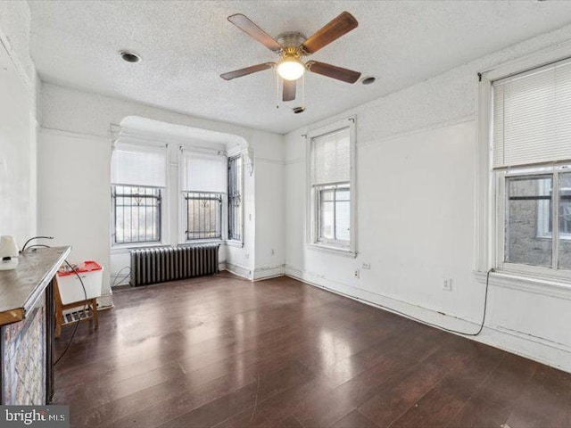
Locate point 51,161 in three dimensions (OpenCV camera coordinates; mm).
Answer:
(-2808, -626, 3291)

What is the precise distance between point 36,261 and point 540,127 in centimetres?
381

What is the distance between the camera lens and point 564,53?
2.25 m

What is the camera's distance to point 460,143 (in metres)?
2.87

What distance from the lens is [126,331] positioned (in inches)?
115

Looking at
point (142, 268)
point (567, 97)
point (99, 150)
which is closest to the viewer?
point (567, 97)

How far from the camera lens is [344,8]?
2051 millimetres

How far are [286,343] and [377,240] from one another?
1834 mm

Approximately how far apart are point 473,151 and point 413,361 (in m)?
2.11

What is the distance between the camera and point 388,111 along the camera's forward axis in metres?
3.54

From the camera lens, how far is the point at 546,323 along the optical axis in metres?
2.35

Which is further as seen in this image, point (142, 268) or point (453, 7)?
point (142, 268)

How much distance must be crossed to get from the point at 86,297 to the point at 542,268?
14.7ft

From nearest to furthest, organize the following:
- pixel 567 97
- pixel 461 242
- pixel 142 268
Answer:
pixel 567 97, pixel 461 242, pixel 142 268

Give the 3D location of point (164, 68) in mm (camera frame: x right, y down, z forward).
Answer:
(-1270, -1532, 2883)

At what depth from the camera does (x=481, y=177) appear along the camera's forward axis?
8.87 feet

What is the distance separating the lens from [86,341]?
2.68 metres

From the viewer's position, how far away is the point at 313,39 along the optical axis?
1.96 m

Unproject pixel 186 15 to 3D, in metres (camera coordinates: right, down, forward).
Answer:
(-0.77, -1.54, 2.13)

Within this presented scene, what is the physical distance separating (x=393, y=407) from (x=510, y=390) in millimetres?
944

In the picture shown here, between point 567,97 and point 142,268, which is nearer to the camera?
point 567,97

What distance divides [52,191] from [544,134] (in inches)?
203

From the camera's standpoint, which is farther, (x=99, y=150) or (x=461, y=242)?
(x=99, y=150)
